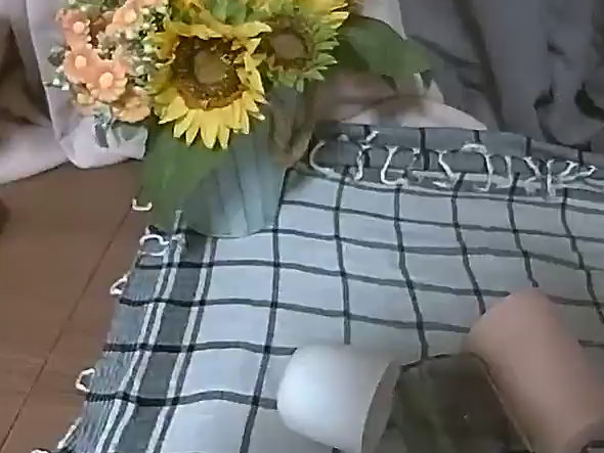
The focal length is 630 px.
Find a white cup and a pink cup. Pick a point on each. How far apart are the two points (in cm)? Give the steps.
White cup: at (334, 397), depth ≈ 37.7 cm
Pink cup: at (550, 388), depth ≈ 36.8 cm
Gap across the image ≈ 14.6 cm
Depth gap = 37.7 − 36.8 = 0.9 cm
Straight-line distance = √(gap across the image² + depth gap²) = √(14.6² + 0.9²) = 14.6 cm
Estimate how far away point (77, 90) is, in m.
0.443
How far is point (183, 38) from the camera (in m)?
0.421
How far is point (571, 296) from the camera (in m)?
0.506
